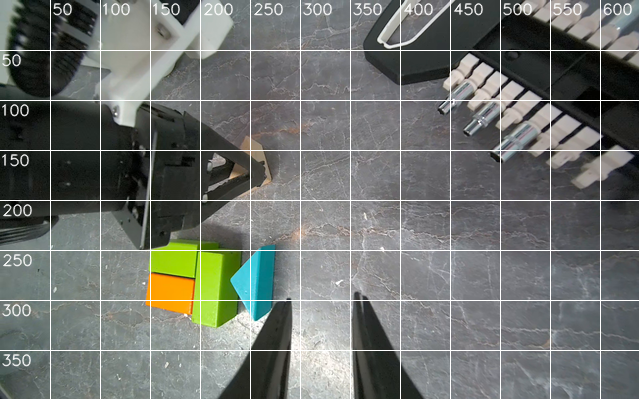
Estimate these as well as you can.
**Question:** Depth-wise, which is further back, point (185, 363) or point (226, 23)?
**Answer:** point (185, 363)

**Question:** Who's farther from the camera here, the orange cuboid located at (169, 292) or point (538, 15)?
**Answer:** the orange cuboid located at (169, 292)

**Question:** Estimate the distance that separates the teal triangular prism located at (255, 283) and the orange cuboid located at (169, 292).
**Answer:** 98 millimeters

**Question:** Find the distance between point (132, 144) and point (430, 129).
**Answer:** 220 millimeters

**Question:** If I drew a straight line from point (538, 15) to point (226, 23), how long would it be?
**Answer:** 221 millimeters

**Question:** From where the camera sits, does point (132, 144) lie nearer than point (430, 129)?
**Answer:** yes

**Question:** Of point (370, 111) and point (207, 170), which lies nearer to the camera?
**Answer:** point (207, 170)

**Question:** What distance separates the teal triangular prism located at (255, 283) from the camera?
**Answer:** 197 millimeters

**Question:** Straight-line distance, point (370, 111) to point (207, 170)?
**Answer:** 154 millimeters

